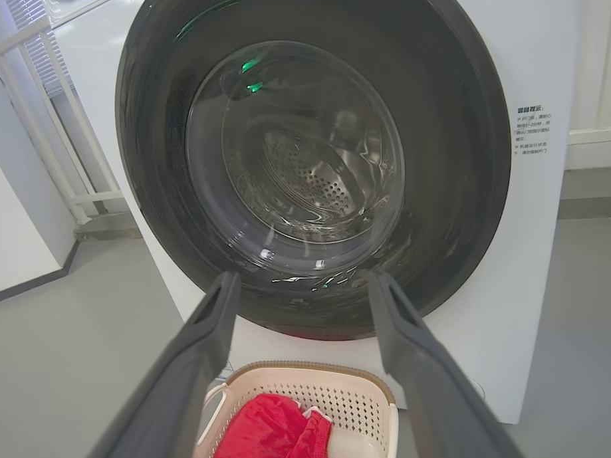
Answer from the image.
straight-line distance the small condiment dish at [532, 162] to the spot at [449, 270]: not in frame
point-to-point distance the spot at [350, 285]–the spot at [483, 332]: 179 millimetres
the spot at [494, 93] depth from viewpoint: 260 millimetres
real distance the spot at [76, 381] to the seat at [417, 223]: seat not found
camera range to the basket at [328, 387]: 515 millimetres
